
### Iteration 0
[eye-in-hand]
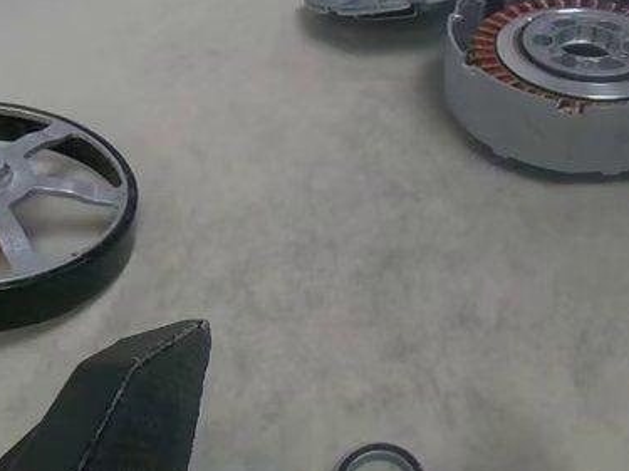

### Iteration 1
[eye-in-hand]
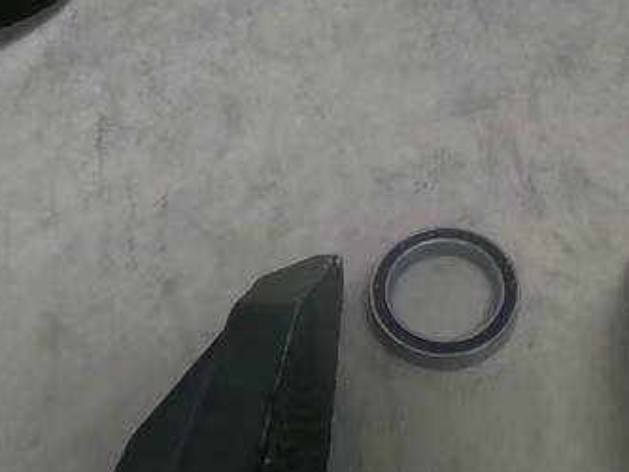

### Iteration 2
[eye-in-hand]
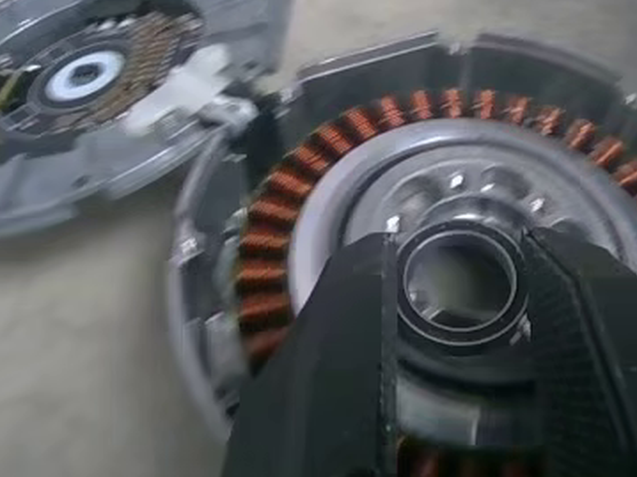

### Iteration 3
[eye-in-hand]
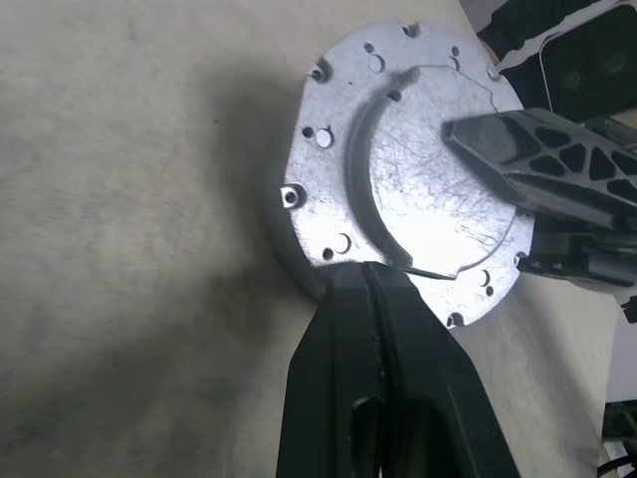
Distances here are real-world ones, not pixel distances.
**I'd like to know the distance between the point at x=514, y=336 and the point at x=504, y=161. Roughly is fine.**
15 cm

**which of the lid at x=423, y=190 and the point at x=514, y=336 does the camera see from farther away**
the point at x=514, y=336

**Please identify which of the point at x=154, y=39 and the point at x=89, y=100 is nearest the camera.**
the point at x=89, y=100

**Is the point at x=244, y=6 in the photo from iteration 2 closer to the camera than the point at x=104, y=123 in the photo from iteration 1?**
no

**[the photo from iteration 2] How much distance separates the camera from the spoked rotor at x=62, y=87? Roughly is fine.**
14 cm

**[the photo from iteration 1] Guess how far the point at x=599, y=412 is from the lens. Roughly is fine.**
8 cm

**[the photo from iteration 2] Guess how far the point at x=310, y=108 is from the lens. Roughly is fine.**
13 cm

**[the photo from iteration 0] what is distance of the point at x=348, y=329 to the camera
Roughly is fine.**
15 cm

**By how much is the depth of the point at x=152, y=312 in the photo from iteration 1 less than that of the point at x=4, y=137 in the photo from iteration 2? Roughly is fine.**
4 cm

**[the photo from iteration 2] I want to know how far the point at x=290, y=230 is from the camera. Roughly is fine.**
11 cm

